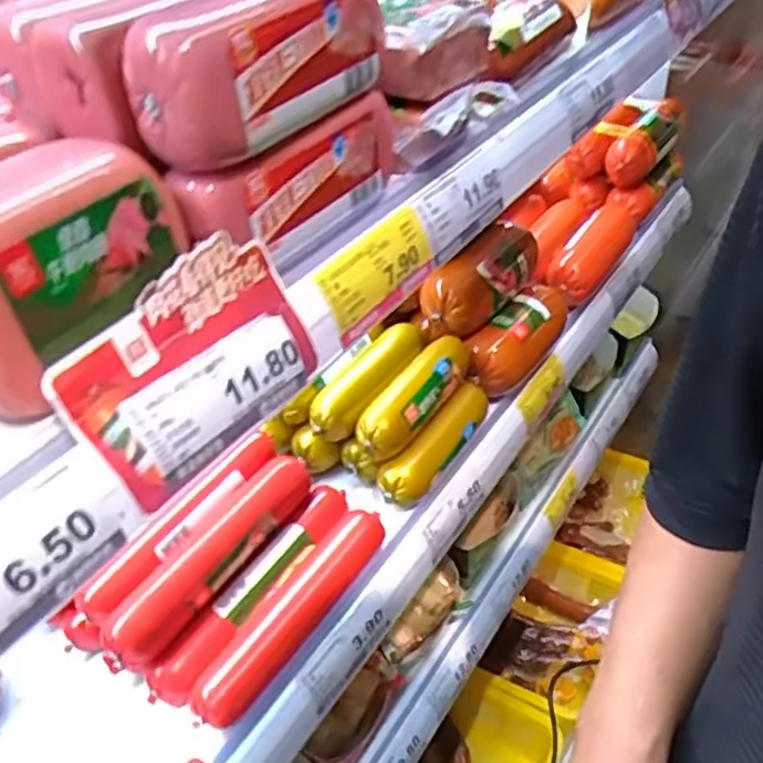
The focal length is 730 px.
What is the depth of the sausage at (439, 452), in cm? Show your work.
Endpoints: (486, 396), (387, 498)
Actual size ≈ 11.6 cm
Apparent size = √((486 − 387)² + (498 − 396)²) = 142 px
Distance = focal length × actual size / apparent size = 730 × 11.6 / 142 = 59.6 cm
